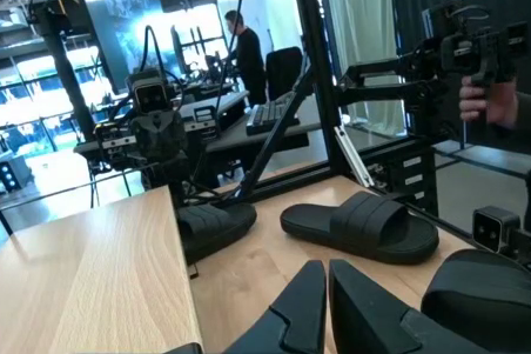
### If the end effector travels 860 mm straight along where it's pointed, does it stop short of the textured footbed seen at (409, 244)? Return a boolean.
False

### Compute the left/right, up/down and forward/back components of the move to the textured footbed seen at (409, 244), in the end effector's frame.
In the gripper frame, the offset from the fingertips to the textured footbed seen at (409, 244) is 146 mm right, 157 mm down and 345 mm forward.

